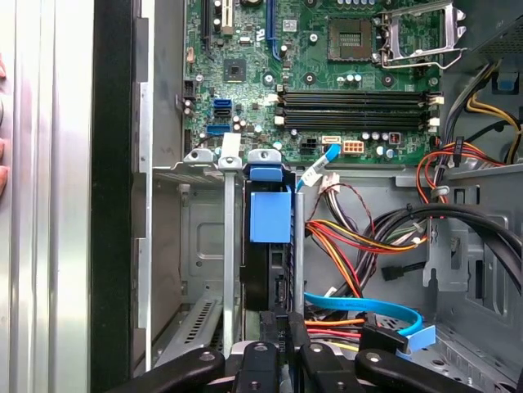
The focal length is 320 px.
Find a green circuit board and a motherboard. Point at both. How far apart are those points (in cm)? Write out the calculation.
Green circuit board: at (227, 69), depth ≈ 30.5 cm
Motherboard: at (288, 74), depth ≈ 30.6 cm
Offset across the image ≈ 5.8 cm
Depth offset = 30.6 − 30.5 = 0.1 cm
Total distance = √(offset across the image² + depth offset²) = √(5.8² + 0.1²) = 5.8 cm
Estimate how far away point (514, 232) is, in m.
0.213
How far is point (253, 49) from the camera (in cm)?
30.6
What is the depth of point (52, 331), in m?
0.327
